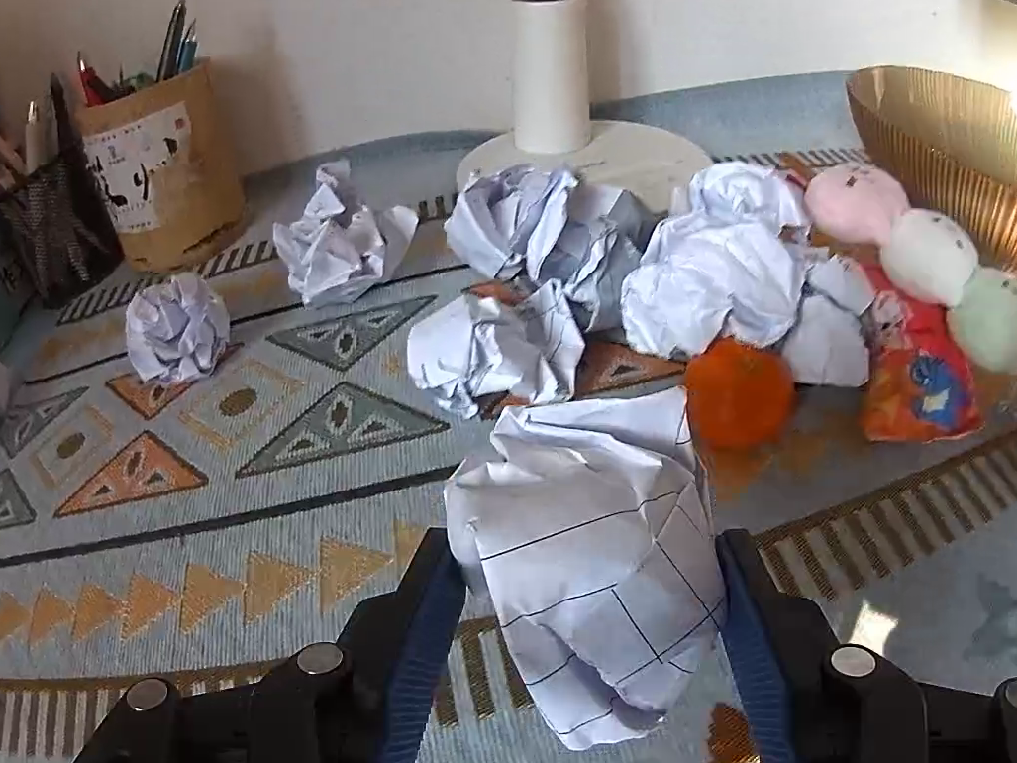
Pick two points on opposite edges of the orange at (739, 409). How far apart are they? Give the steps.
Real size ≈ 3.6 cm
Opposite edges: (739, 342), (739, 448)
Apparent size = 448 − 342 = 106 px
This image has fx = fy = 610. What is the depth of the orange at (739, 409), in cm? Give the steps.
Distance from the camera = focal length × real size ÷ apparent size = 610 × 3.6 ÷ 106 = 20.7 cm
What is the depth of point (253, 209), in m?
0.376
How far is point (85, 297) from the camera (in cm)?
31.4
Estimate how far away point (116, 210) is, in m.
0.288
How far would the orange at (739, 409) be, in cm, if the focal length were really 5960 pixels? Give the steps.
Distance from the camera = focal length × real size ÷ apparent size = 5960 × 3.6 ÷ 106 = 202.4 cm
